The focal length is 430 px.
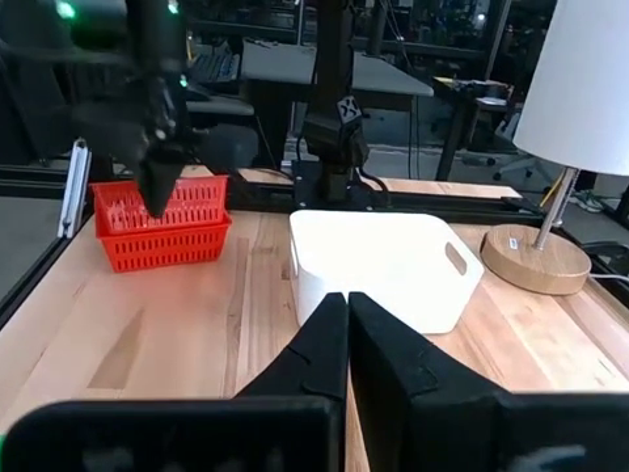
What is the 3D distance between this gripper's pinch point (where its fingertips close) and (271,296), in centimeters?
39.5

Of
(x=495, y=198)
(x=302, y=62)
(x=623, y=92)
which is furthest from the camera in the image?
(x=302, y=62)

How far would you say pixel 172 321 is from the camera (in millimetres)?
442

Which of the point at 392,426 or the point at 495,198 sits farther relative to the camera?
the point at 495,198

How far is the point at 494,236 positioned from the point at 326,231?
0.889ft

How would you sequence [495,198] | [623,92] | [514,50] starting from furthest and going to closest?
[514,50] → [495,198] → [623,92]

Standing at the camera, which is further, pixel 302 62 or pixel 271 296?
pixel 302 62

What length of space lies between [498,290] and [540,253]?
9.4 cm

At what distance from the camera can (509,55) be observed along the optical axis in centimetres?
349.9

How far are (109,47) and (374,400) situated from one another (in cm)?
30.4

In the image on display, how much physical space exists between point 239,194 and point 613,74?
0.507 meters

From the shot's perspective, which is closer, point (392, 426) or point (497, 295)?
point (392, 426)

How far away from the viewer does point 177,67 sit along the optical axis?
32.6 cm

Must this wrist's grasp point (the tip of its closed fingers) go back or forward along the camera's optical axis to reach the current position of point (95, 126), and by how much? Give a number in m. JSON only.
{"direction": "forward", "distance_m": 0.239}

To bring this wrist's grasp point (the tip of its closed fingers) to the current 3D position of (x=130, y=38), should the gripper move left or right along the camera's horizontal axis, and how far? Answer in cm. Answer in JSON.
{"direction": "left", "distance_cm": 13.9}

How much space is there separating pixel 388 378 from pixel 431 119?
11.704ft

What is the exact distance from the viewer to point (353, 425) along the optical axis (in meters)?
0.358

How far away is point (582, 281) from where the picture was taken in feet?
1.878

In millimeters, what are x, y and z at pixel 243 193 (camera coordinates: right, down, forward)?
(-115, -68, 684)

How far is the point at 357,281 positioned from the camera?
16.79 inches

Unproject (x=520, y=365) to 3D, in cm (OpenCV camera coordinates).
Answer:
(21.6, 13.5, 44.4)

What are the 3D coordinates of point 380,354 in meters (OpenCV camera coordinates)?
(0.011, 0.020, 0.073)

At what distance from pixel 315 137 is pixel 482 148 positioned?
11.215 feet

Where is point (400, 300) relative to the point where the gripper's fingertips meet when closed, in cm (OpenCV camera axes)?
(7.8, 4.7, 32.4)

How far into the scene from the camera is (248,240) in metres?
0.603

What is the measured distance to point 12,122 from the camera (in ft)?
8.502

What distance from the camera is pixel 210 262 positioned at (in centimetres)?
54.4
